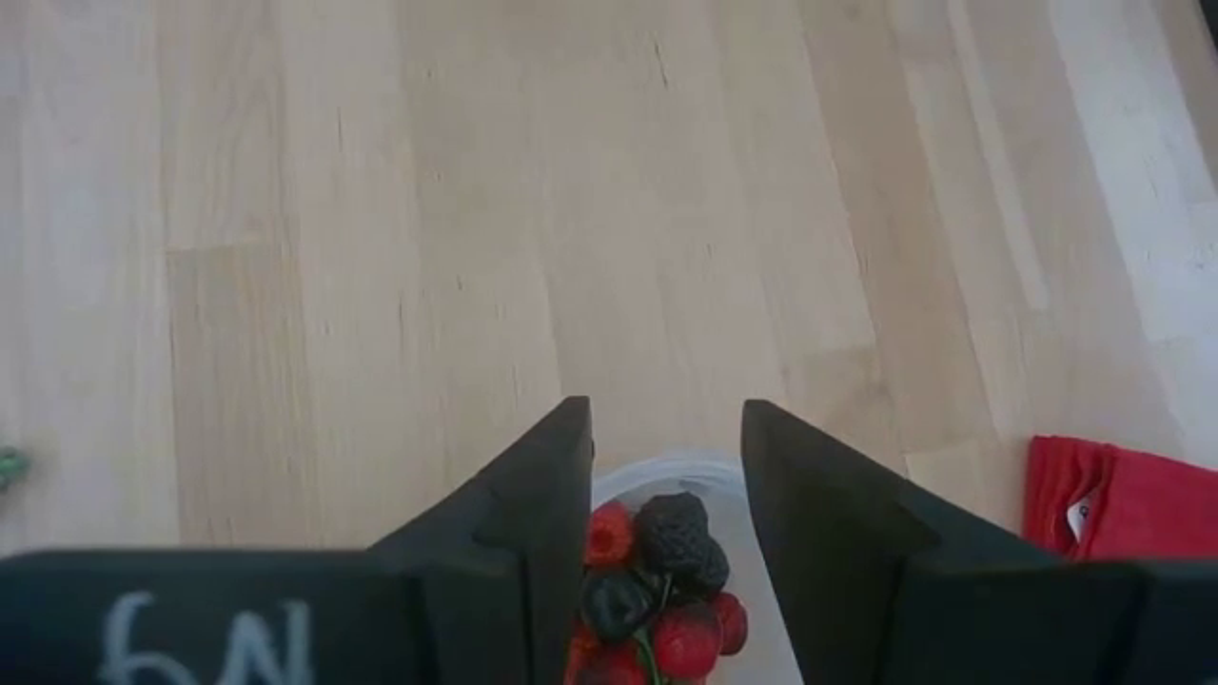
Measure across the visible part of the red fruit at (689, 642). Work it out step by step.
True size ≈ 2.2 cm
Edges: (653, 642), (722, 642)
Size in pixels = 722 - 653 = 69 px
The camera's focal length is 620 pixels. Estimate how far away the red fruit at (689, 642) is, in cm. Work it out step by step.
Depth = focal length * true size / size in pixels = 620 * 2.2 / 69 = 19.8 cm
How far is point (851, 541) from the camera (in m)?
0.068
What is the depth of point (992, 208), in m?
0.298
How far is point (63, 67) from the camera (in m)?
0.240
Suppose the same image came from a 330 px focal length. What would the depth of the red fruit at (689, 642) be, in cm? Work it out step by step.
Depth = focal length * true size / size in pixels = 330 * 2.2 / 69 = 10.5 cm
